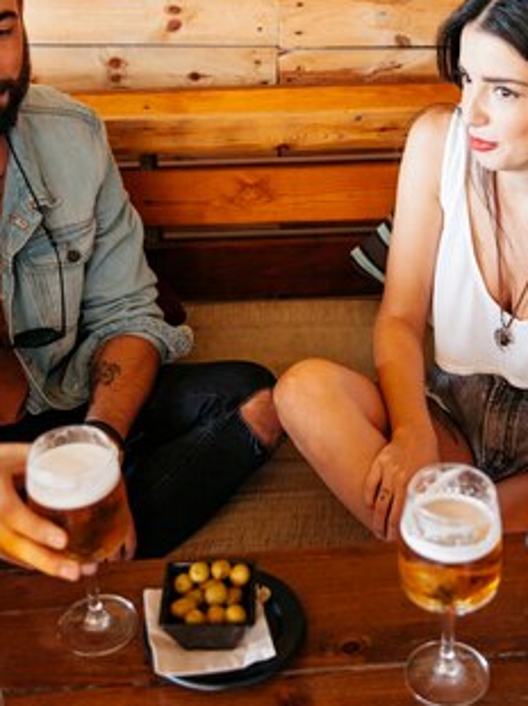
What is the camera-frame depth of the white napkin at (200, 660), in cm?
135.3
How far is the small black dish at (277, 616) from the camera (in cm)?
138.1
